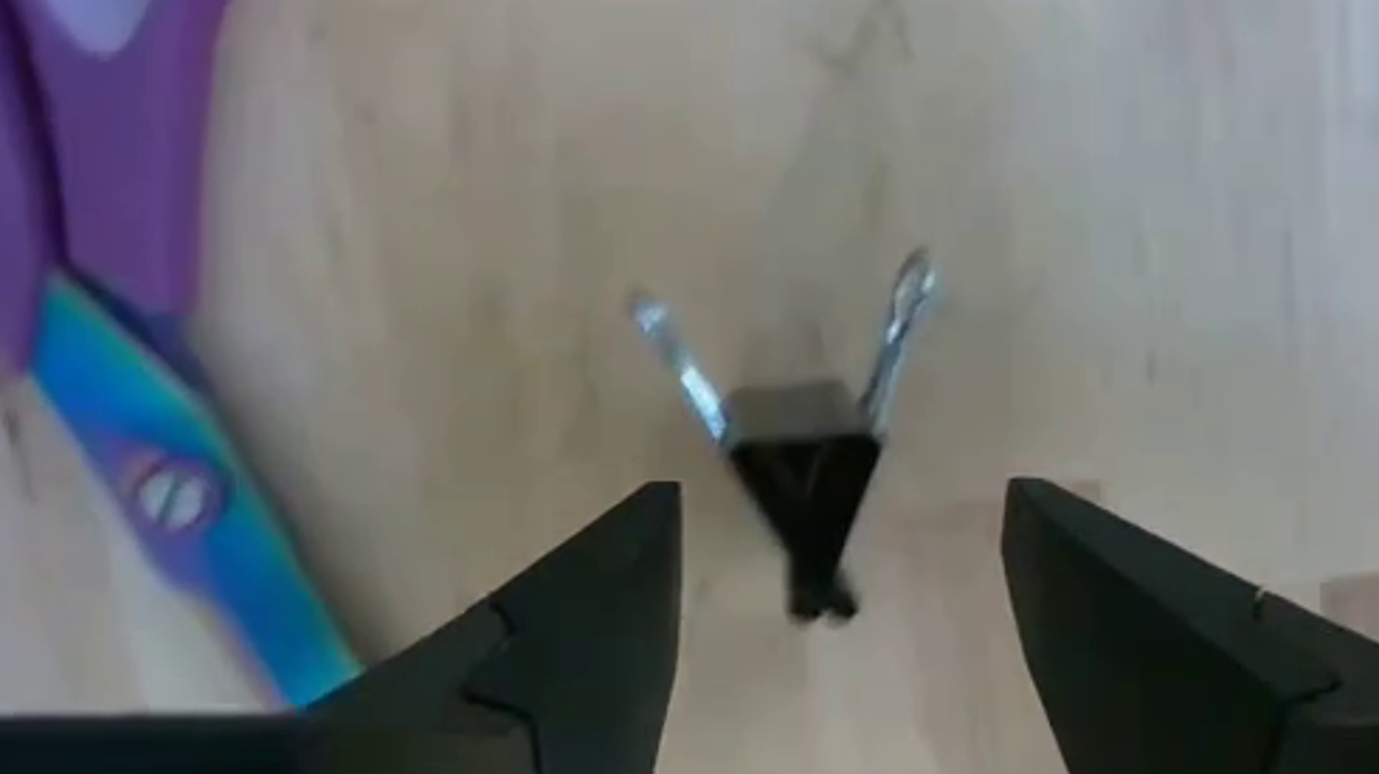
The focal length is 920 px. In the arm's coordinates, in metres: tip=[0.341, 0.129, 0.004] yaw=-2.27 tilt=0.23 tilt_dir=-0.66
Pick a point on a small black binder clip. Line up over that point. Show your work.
Small black binder clip: pixel (795, 468)
Spot straight below the gripper: (861, 518)
Error right in the picture ≈ -0.009 m
Error up in the picture ≈ 0.007 m
Picture right, in the arm's axes = (cos(yaw), sin(yaw)) = (cos(-2.27), sin(-2.27)) = (-0.644, -0.765)
Picture up, in the arm's axes = (-sin(yaw), cos(yaw)) = (0.765, -0.644)
Move = error right * picture right + error up * picture up = -0.009 * (-0.644, -0.765) + 0.007 * (0.765, -0.644) = (0.011, 0.002) m
New position = tip + move = (0.341, 0.129) + (0.011, 0.002) = (0.352, 0.131) m
Length of the move = sqrt(0.011^2 + 0.002^2) = 0.011 m
Lined up before moving (within 0.02 m)? 0.011 < 0.02, so yes
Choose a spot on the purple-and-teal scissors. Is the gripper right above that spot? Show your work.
Purple-and-teal scissors: pixel (49, 237)
Spot straight below the gripper: (861, 518)
Error right in the picture ≈ -0.093 m
Error up in the picture ≈ 0.035 m
Picture right, in the arm's axes = (cos(yaw), sin(yaw)) = (cos(-2.27), sin(-2.27)) = (-0.644, -0.765)
Picture up, in the arm's axes = (-sin(yaw), cos(yaw)) = (0.765, -0.644)
Move = error right * picture right + error up * picture up = -0.093 * (-0.644, -0.765) + 0.035 * (0.765, -0.644) = (0.087, 0.049) m
New position = tip + move = (0.341, 0.129) + (0.087, 0.049) = (0.428, 0.178) m
Length of the move = sqrt(0.087^2 + 0.049^2) = 0.100 m
Lined up (within 0.02 m)? 0.100 >= 0.02, so no
